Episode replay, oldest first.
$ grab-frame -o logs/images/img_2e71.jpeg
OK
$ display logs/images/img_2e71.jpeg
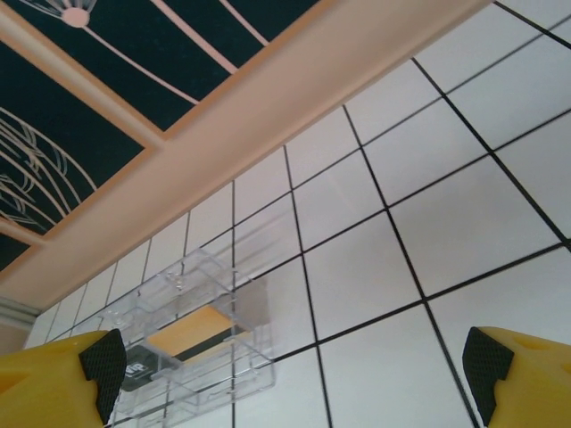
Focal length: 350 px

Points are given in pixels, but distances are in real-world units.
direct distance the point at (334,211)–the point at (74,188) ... 0.45 m.
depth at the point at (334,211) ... 0.38 m.
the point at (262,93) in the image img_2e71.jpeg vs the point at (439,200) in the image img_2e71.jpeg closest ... The point at (439,200) in the image img_2e71.jpeg.
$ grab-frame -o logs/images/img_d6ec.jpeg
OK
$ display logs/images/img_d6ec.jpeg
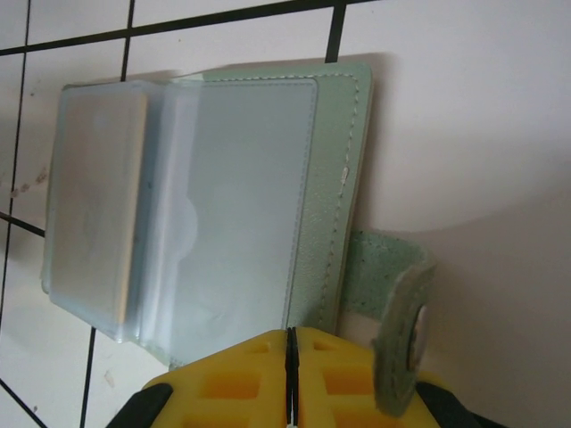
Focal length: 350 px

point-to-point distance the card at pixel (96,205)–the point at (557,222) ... 0.15 m.
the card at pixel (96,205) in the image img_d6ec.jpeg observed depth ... 0.14 m.
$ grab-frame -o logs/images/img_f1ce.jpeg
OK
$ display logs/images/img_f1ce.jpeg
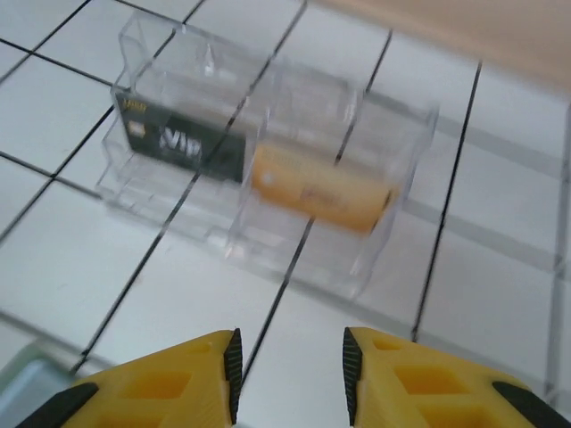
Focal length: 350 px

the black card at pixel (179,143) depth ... 0.24 m.
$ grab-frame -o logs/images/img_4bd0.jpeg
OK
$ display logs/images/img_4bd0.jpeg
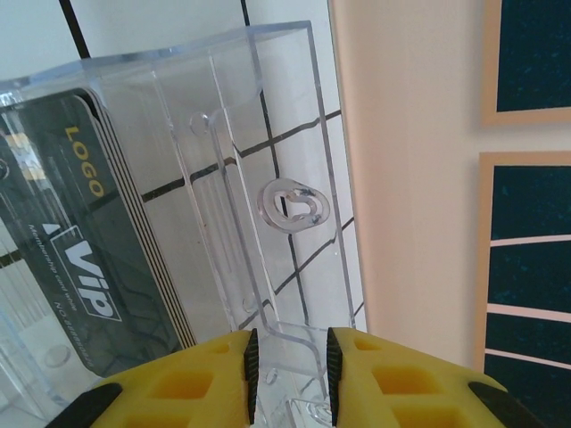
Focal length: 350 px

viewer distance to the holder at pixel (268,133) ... 0.23 m.
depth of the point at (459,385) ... 0.06 m.
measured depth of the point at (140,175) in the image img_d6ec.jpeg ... 0.13 m.
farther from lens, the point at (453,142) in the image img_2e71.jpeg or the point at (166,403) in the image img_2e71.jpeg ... The point at (166,403) in the image img_2e71.jpeg.
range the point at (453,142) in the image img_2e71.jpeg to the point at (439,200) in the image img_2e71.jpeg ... 0.06 m.
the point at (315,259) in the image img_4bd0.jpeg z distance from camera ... 0.29 m.
